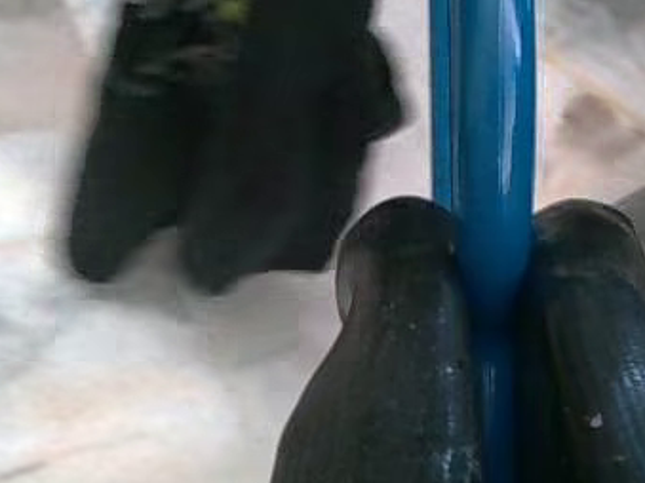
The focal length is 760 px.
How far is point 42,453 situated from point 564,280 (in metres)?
0.74

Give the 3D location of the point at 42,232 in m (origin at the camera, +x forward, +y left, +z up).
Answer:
(0.776, 0.269, 0.009)

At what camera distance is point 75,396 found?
0.75 meters

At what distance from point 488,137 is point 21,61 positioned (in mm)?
842

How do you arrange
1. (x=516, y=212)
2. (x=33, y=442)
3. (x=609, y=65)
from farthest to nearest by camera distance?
1. (x=609, y=65)
2. (x=33, y=442)
3. (x=516, y=212)

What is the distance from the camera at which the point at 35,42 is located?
2.754 ft

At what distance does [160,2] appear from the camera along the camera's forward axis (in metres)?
0.41

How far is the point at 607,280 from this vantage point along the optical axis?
0.235 ft

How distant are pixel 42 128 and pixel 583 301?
810 millimetres

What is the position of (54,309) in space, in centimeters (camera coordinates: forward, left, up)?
(76.3, 25.3, -6.4)

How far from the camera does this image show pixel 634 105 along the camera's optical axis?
890 millimetres

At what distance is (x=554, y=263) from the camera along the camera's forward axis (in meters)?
0.08

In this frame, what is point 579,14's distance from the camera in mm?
916

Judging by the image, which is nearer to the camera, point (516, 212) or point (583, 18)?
point (516, 212)

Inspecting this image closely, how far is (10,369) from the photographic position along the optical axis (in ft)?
2.46

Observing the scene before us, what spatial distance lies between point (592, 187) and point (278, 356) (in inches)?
16.06

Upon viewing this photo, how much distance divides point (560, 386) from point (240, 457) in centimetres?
72.0

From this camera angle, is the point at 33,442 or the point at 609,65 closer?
the point at 33,442

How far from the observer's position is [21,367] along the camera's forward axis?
2.466 feet

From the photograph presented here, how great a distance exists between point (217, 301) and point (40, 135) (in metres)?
0.25

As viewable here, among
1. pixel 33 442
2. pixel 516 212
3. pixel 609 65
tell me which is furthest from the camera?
pixel 609 65

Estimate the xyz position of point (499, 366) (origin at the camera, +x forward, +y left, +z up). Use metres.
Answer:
(0.080, -0.019, -0.013)
